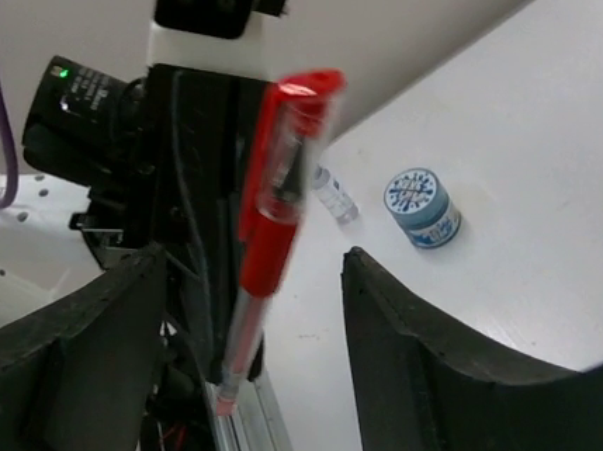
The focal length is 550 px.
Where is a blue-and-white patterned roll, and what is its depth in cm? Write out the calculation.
Location: (419, 204)
Opposite edges: (399, 173), (445, 242)
Apparent size = √((445 - 399)² + (242 - 173)²) = 83 px
True size ≈ 9.2 cm
Distance from the camera = focal length × true size / apparent size = 550 × 9.2 / 83 = 61.0 cm
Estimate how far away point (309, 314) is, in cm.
66.6
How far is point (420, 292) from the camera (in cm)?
60.0
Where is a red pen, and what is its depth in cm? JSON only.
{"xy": [300, 103], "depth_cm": 12.8}
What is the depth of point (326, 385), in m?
0.60
